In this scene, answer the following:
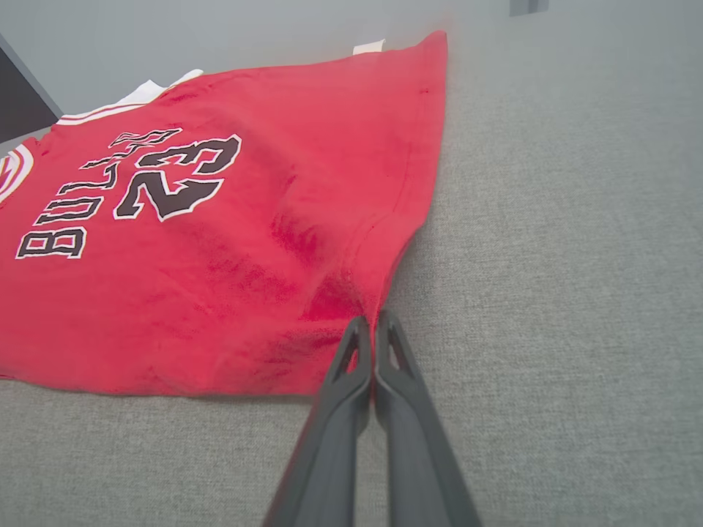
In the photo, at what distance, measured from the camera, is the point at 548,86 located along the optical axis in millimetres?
243

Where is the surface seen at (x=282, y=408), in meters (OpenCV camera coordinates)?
(-0.029, 0.059, 0.146)

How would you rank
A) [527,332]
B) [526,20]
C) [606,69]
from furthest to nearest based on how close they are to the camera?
1. [526,20]
2. [606,69]
3. [527,332]

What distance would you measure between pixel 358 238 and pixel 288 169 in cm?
8.5

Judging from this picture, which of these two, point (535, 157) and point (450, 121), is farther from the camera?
point (450, 121)

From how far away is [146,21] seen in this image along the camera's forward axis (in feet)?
2.33

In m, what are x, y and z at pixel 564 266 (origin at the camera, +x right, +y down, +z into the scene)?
(0.093, 0.001, 0.153)

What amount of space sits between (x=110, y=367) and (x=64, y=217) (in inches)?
5.67

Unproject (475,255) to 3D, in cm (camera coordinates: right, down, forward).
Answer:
(5.7, -0.4, 16.6)

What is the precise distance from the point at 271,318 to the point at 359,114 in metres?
0.16

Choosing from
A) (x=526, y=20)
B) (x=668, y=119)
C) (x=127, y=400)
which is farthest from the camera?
(x=526, y=20)

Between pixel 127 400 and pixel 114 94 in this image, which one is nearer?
pixel 127 400

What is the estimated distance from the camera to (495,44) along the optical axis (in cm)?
31.3

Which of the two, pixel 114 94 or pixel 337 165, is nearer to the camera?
pixel 337 165

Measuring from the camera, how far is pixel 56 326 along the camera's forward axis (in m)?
0.20

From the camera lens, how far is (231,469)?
0.453 feet

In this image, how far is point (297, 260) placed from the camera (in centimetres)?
17.7

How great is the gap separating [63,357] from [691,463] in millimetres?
270

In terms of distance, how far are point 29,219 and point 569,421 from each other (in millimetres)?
356

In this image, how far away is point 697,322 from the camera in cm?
12.8

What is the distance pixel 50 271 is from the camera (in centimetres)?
22.2

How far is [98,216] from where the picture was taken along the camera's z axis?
0.25 meters

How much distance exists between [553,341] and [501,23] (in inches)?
13.36
